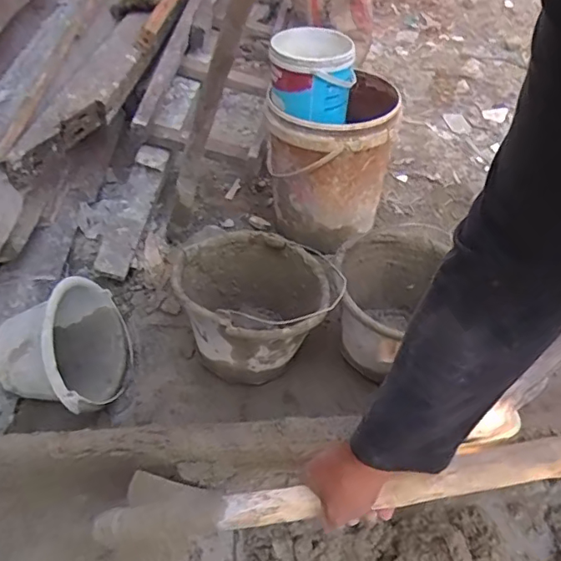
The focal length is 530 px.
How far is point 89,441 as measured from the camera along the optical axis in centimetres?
87.6

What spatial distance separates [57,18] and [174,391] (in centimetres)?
126.4

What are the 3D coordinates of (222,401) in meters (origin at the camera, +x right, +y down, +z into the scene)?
(-0.116, 0.244, 1.060)

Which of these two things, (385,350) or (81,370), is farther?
(81,370)

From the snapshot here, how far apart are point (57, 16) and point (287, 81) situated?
97.3 centimetres

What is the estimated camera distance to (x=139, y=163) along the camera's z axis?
138.7 centimetres

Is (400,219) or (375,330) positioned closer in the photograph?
(375,330)

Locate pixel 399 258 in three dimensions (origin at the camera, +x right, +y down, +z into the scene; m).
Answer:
(0.259, -0.048, 1.151)

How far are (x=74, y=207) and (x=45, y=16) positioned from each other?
68.2 centimetres

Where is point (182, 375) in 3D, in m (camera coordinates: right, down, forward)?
(-0.207, 0.200, 1.112)

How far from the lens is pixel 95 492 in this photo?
0.914m

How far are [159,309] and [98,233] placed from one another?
357 mm

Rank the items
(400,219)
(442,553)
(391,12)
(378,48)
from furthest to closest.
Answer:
(391,12), (378,48), (400,219), (442,553)

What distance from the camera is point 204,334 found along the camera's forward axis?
3.371ft

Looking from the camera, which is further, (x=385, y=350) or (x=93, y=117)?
(x=93, y=117)

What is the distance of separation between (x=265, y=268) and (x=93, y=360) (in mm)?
419

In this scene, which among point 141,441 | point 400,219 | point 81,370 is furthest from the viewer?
point 400,219

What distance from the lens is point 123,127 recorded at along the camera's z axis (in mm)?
1595

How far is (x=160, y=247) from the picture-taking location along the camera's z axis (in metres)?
1.380

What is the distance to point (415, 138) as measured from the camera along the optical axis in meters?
1.781

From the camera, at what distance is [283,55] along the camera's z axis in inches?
44.82

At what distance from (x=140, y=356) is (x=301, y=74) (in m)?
0.703

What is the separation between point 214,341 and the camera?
1007 millimetres
